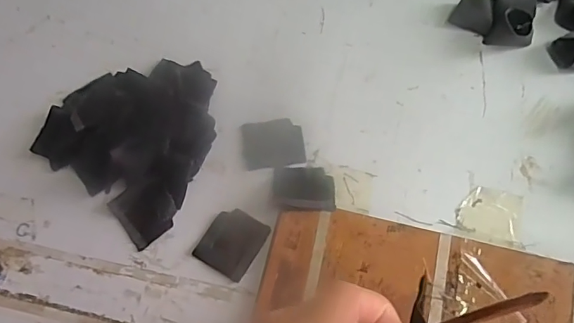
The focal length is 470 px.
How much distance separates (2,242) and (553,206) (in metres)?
0.49

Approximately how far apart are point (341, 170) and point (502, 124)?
0.523ft

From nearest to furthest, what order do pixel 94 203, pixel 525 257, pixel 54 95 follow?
pixel 525 257 → pixel 94 203 → pixel 54 95

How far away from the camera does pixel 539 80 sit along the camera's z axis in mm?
458

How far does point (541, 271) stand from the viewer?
1.244ft

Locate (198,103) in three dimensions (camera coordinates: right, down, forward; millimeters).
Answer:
(-82, -54, 433)

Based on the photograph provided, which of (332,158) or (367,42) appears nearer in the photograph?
(332,158)

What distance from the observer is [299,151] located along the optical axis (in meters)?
0.44

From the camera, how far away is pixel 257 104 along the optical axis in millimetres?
458

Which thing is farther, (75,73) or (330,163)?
(75,73)

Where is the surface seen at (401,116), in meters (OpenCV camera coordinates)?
(0.111, -0.043, 0.449)

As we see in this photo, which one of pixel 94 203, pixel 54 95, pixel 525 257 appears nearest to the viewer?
pixel 525 257

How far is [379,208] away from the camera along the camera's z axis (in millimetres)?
415

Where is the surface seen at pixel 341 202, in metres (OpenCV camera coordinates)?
(0.048, 0.037, 0.417)

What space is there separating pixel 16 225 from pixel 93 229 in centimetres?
7.7

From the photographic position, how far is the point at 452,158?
0.43 m

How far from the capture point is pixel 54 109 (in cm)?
45.0

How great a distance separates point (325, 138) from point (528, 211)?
0.624 feet

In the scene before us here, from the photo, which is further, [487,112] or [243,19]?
[243,19]

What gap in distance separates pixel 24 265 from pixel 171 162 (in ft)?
0.52

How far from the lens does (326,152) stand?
437 mm

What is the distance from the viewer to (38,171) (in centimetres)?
44.0

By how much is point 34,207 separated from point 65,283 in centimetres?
8.2
